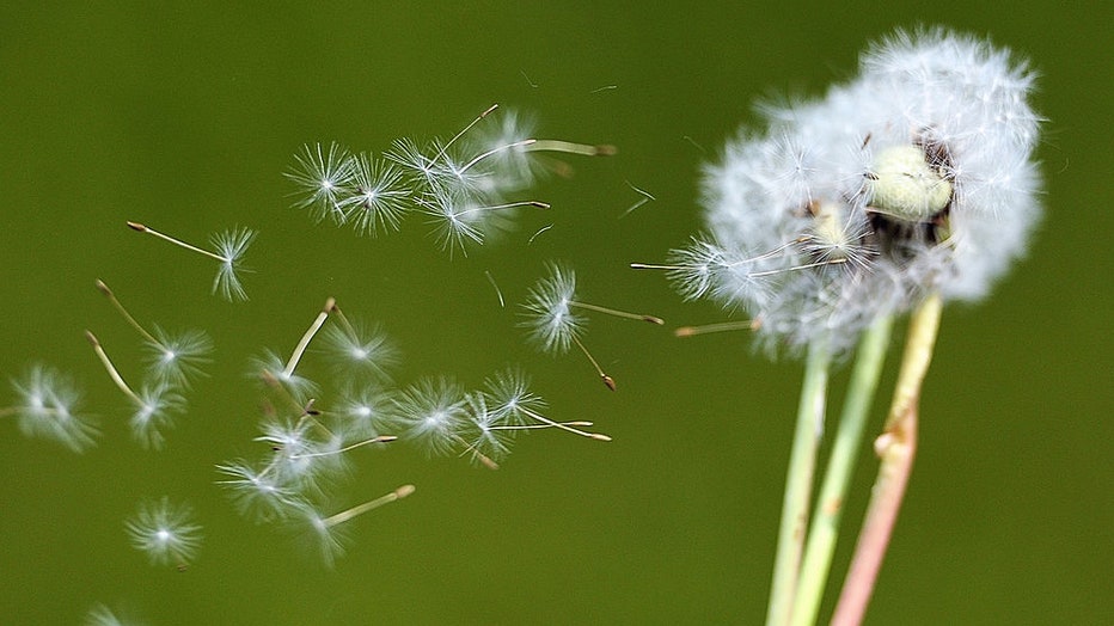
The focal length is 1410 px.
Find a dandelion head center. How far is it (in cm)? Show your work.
Position in the image: (907, 184)
Edges: (874, 163), (943, 208)
Size in pixels = √((943 - 874)² + (208 - 163)²) = 82 px
True size ≈ 1.0 cm
Depth = focal length · true size / size in pixels = 1410 · 1.0 / 82 = 17.2 cm
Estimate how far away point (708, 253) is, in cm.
18.6
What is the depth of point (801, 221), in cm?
18.0
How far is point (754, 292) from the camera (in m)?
0.185
